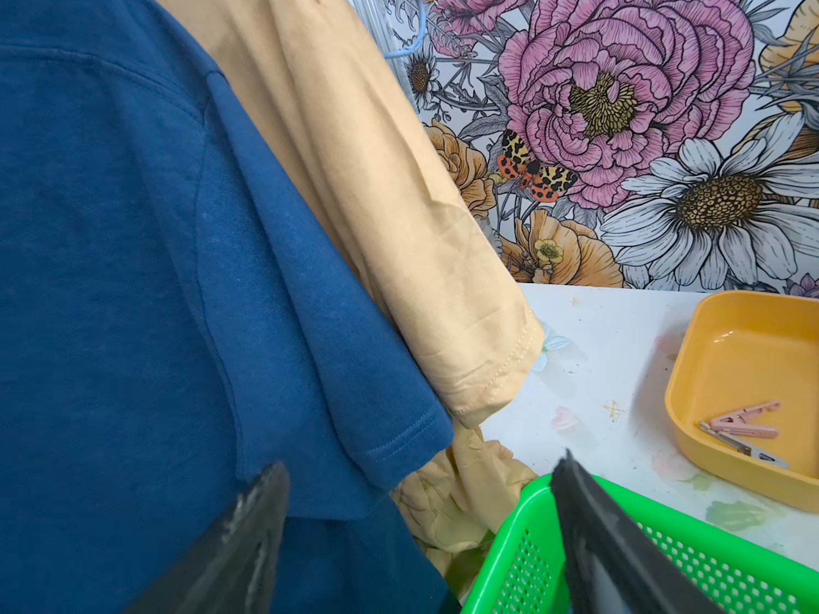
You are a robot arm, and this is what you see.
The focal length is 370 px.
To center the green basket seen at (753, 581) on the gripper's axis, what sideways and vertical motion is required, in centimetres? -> Shift 24.4 cm right and 22.3 cm down.
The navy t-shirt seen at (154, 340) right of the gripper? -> Nope.
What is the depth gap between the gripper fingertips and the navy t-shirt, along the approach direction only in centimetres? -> Approximately 9.9 cm.
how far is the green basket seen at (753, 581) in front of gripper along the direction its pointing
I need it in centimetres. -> 8.4 cm from the fingertips.
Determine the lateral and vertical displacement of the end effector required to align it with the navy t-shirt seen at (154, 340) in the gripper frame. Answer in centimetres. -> It's 14.5 cm left and 2.9 cm down in the gripper's frame.
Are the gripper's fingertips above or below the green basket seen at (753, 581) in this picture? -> The gripper's fingertips appear above the green basket seen at (753, 581) in the picture.
